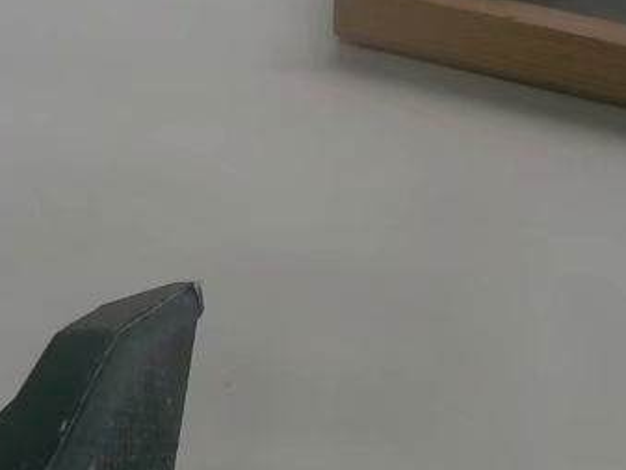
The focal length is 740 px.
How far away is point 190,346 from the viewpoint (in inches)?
3.82

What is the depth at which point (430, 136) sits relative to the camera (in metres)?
0.195

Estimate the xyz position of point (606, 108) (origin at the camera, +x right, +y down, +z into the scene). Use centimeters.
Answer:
(8.3, -3.6, 20.2)

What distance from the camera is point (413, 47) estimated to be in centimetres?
20.7

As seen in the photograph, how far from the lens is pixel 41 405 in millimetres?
66

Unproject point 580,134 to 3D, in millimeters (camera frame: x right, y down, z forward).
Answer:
(73, -27, 196)

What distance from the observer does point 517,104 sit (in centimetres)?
20.2

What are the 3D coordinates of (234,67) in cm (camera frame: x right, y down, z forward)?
(-2.1, -4.6, 20.7)

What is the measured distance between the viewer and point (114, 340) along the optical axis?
0.240 ft

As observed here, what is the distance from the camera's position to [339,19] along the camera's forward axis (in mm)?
207

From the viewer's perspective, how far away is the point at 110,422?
7.0cm

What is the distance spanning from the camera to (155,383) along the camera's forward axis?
0.082 meters
